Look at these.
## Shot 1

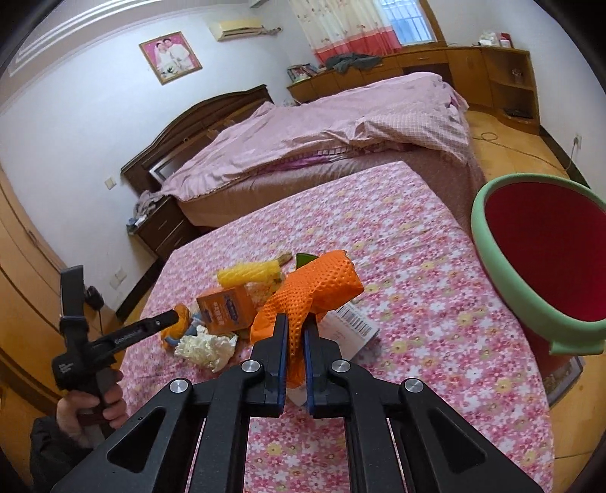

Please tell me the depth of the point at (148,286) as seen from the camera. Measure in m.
I'd estimate 1.82 m.
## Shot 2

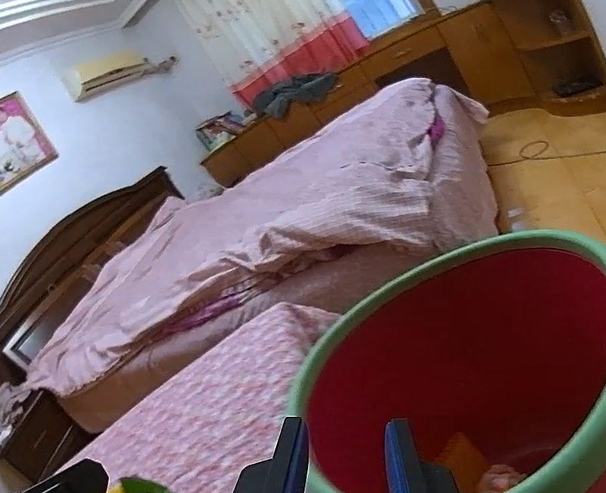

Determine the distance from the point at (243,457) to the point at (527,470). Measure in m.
Roughly 0.29 m.
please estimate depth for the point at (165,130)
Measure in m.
The point at (165,130) sits about 3.50 m away.
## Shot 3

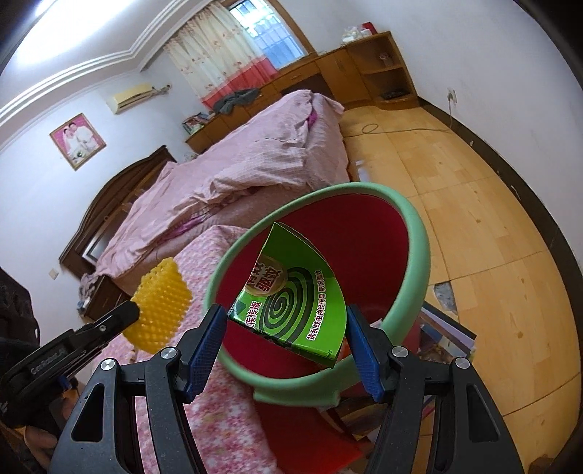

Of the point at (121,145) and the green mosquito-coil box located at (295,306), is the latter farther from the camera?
No.
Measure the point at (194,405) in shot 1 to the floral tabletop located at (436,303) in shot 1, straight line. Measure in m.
My estimate is 0.19 m.
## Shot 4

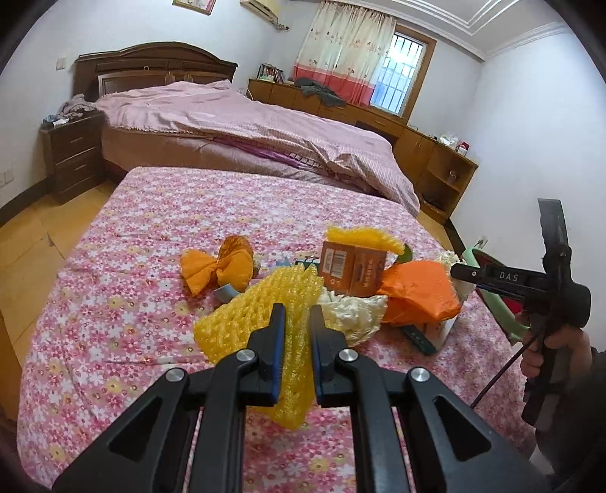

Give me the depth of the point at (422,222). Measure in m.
Somewhere near 2.13 m.
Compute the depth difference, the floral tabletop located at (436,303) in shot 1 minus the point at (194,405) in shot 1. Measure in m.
0.11 m, approximately.
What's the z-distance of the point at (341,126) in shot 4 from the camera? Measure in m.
1.80 m.
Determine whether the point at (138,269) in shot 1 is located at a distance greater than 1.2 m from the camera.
Yes.
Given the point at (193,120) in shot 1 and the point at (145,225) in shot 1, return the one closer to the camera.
The closer one is the point at (145,225) in shot 1.
